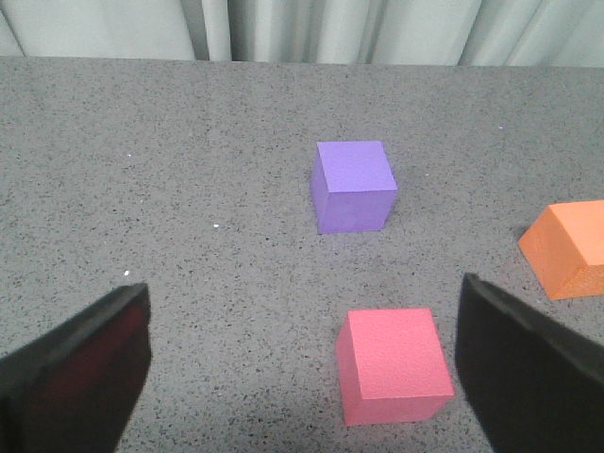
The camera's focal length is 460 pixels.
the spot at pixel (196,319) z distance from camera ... 36.4 cm
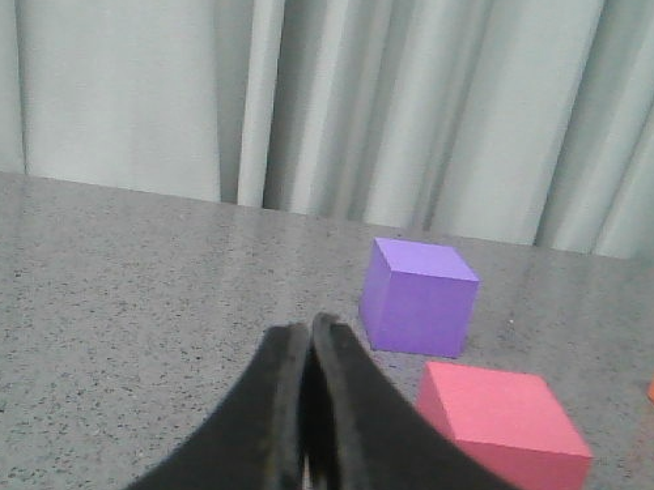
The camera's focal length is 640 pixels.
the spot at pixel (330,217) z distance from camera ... 71.2 cm
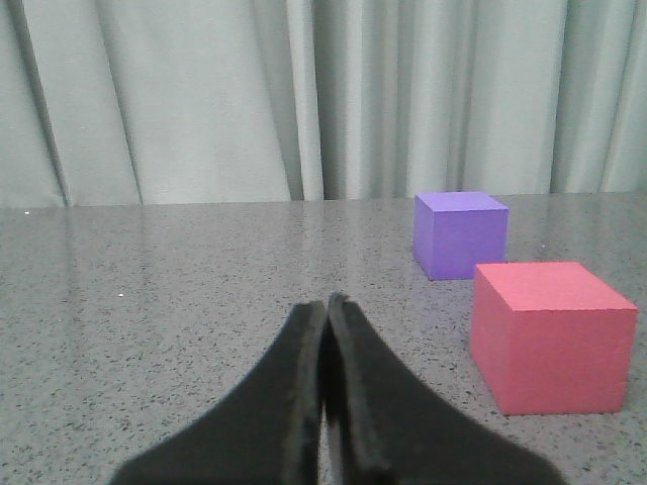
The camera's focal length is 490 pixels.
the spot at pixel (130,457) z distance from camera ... 22.8 cm
